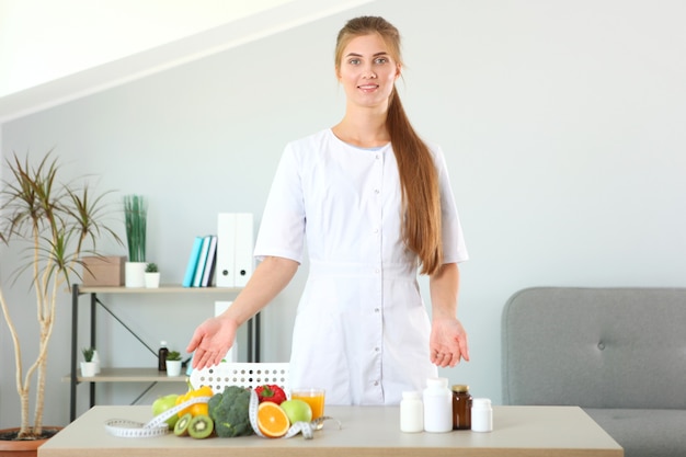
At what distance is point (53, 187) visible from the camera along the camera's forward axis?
446cm

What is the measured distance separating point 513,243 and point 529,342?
0.49 m

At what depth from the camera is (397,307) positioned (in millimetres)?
2146

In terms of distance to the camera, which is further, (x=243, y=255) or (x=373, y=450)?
(x=243, y=255)

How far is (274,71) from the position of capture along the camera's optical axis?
14.8ft

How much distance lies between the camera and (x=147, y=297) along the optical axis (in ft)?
14.7

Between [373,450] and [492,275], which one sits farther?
[492,275]

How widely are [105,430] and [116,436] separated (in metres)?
0.06

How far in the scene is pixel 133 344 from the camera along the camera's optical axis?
4.47 meters

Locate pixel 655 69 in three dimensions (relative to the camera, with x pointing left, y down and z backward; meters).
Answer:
(-1.40, -0.71, -4.52)

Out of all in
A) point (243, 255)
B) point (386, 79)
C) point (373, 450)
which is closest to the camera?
point (373, 450)

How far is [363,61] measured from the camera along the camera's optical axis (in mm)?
2139

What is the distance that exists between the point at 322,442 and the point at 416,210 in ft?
2.00

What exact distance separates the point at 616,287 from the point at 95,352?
224 centimetres

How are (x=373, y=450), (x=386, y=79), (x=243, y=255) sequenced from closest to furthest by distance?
(x=373, y=450) < (x=386, y=79) < (x=243, y=255)

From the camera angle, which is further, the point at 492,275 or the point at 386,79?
the point at 492,275

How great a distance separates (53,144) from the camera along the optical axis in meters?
4.49

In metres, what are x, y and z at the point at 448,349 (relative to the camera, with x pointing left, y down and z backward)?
(-0.21, 0.24, -2.03)

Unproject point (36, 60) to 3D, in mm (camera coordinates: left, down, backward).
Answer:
(1218, -667, -4027)

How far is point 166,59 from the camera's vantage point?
4.41 metres

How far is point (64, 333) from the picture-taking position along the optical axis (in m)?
4.48

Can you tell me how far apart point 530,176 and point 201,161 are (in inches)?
57.6

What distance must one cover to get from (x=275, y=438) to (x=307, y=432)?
0.06 m
